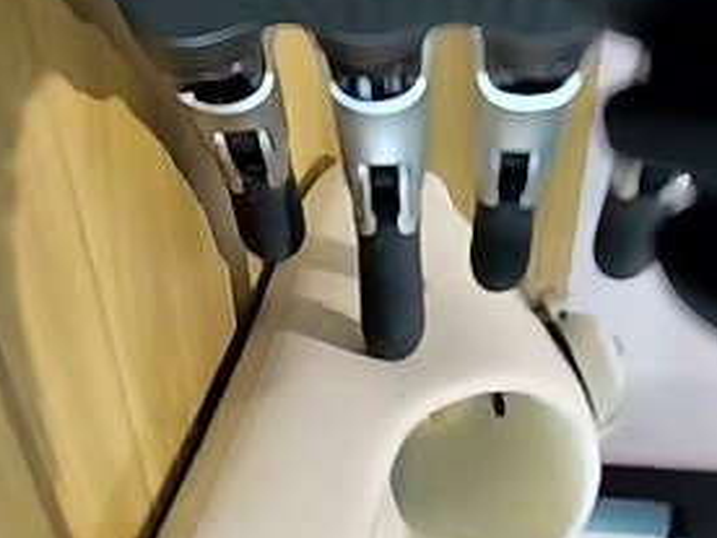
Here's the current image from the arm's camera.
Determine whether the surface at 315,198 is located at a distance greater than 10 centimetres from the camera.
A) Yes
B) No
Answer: A
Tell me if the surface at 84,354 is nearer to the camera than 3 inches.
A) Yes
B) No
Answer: B
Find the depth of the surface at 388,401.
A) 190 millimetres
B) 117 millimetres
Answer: A
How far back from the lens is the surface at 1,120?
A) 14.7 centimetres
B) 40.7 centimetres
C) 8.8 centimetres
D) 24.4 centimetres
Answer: A
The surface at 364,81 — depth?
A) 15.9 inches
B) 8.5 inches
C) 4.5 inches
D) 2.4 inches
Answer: C
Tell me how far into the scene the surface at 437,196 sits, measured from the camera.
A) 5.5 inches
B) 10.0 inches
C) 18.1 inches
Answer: B
